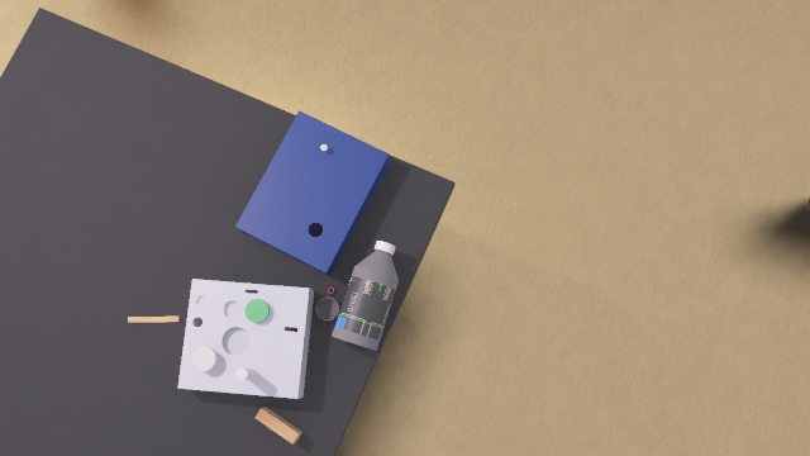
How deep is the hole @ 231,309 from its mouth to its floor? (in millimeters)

6 millimeters

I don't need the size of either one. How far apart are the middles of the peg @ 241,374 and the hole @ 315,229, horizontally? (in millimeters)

231 millimeters

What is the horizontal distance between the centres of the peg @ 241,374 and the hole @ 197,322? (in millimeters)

109 millimeters

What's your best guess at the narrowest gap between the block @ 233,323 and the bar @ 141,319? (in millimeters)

26 millimeters

